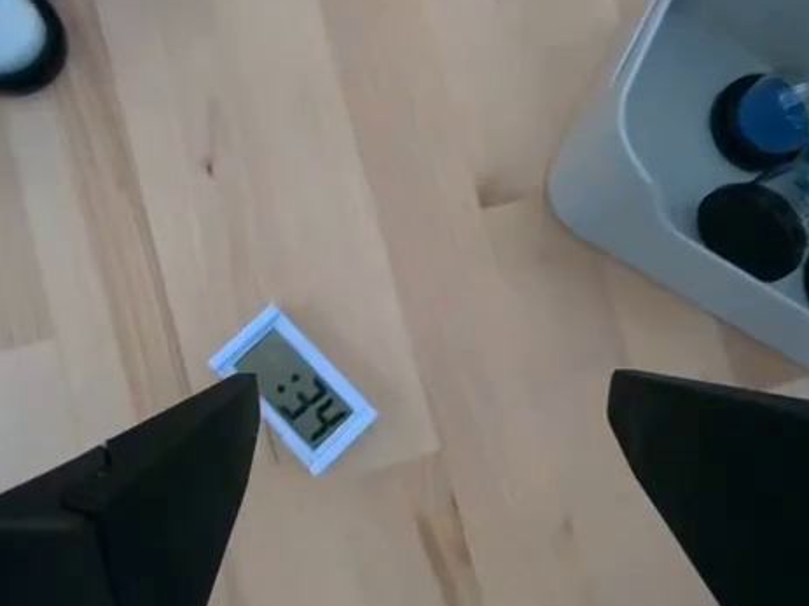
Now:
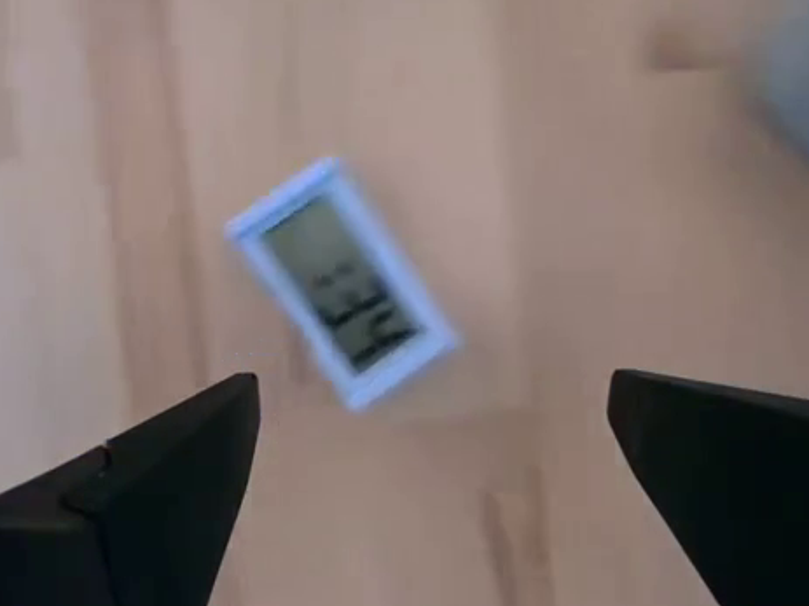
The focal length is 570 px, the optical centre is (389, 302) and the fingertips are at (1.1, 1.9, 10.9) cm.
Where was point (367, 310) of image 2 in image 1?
[314, 403]
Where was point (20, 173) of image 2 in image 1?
[58, 347]
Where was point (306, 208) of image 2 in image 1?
[262, 341]
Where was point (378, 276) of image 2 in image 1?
[318, 379]
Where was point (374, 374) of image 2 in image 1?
[326, 446]
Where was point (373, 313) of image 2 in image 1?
[318, 405]
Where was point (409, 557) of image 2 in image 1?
[371, 576]
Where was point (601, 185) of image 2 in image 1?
[462, 291]
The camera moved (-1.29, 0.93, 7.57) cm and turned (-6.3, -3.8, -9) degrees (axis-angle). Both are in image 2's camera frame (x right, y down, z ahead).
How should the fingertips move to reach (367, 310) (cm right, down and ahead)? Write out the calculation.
Match in image 1: (314, 403)
Lens distortion: small
With the camera's turn undone = (314, 403) rotated by (6.3, 3.8, 9) degrees = (343, 329)
Disparity in x = 343 - 367 = -24 px
Pixels from centre = 343 - 389 = -46 px
Depth = (focal length * move right - pixels from centre * move ahead) / disparity = (570 * (-1.29) - (-46) * 7.57) / (-24) = (-735.3 - (-348.22)) / (-24) = -387.08 / (-24) = 16.1 cm
Right of the camera = (x - centre x) * depth / focal length = (367 - 389) * 16.1 / 570 = -0.6 cm
Down from the camera = (y - centre y) * depth / focal length = (310 - 302) * 16.1 / 570 = 0.2 cm
Offset = (right, down, depth) - fingertips = (-0.6, 0.2, 16.1) - (1.1, 1.9, 10.9) = (-1.7, -1.7, 5.2) cm
Between the fingers? no
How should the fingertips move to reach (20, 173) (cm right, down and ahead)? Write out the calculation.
Match in image 1: (58, 347)
Lens distortion: small
With the camera's turn undone = (58, 347) rotated by (6.3, 3.8, 9) degrees = (108, 236)
Disparity in x = 108 - 20 = 88 px
Pixels from centre = 108 - 389 = -281 px
Depth = (focal length * move right - pixels from centre * move ahead) / disparity = (570 * (-1.29) - (-281) * 7.57) / 88 = (-735.3 - (-2127.17)) / 88 = 1391.87 / 88 = 15.8 cm
Right of the camera = (x - centre x) * depth / focal length = (20 - 389) * 15.8 / 570 = -10.2 cm
Down from the camera = (y - centre y) * depth / focal length = (173 - 302) * 15.8 / 570 = -3.6 cm
Offset = (right, down, depth) - fingertips = (-10.2, -3.6, 15.8) - (1.1, 1.9, 10.9) = (-11.3, -5.5, 4.9) cm
Between the fingers? no
